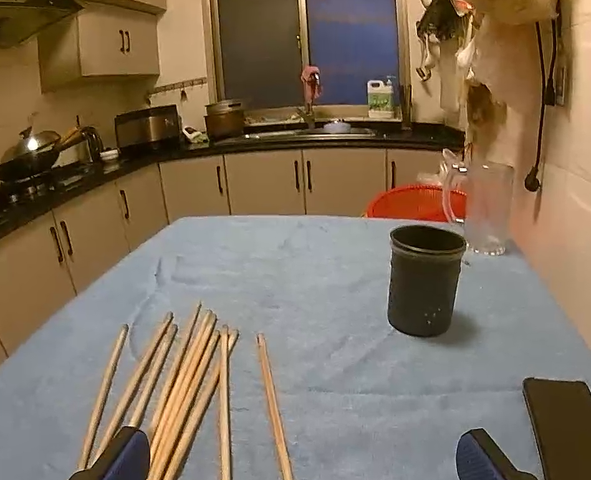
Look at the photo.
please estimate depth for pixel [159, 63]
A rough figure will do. 218 cm
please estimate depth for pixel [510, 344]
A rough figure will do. 36 cm
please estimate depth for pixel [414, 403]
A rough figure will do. 29 cm
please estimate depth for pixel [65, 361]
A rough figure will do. 37 cm
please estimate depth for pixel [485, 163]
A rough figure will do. 59 cm
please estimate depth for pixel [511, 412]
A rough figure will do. 27 cm
